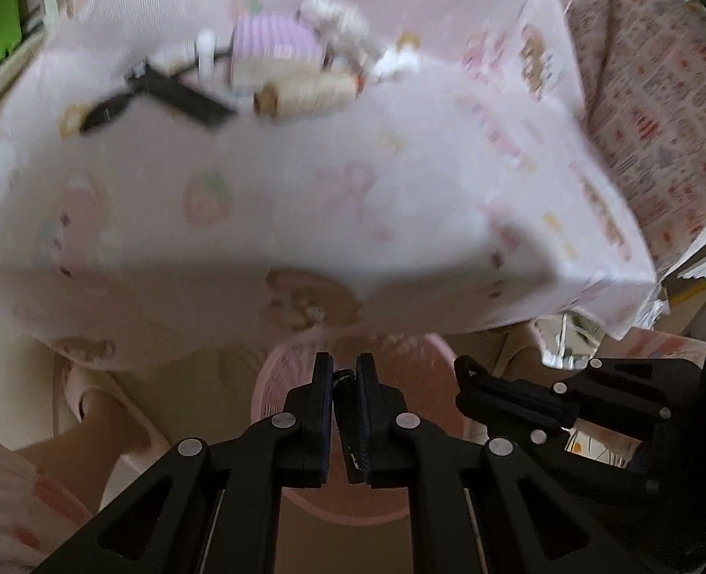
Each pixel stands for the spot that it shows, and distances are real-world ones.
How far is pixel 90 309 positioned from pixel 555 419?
237mm

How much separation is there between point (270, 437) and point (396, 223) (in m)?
0.099

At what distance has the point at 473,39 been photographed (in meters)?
0.197

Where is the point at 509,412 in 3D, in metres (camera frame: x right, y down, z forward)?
(0.071, 0.056, 0.116)

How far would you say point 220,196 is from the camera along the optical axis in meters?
0.116

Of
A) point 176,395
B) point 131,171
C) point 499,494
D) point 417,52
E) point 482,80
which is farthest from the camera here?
point 176,395

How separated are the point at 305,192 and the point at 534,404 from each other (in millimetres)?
141

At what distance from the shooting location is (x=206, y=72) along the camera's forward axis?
0.481 feet

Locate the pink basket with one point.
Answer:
(274, 379)

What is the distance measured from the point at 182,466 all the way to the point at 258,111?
151mm

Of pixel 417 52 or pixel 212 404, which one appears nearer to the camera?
pixel 417 52

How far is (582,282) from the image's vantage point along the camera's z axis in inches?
6.23

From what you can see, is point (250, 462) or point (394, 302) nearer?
point (250, 462)

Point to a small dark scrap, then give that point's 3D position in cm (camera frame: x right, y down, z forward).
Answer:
(343,376), at (-0.3, 3.5, 11.4)

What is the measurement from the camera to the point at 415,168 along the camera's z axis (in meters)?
0.148

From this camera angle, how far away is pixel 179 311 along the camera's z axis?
0.418 ft

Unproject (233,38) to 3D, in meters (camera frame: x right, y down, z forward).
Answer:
(-0.072, -0.153, 0.129)

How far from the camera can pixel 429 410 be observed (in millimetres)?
380

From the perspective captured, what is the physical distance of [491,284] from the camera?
0.463 feet
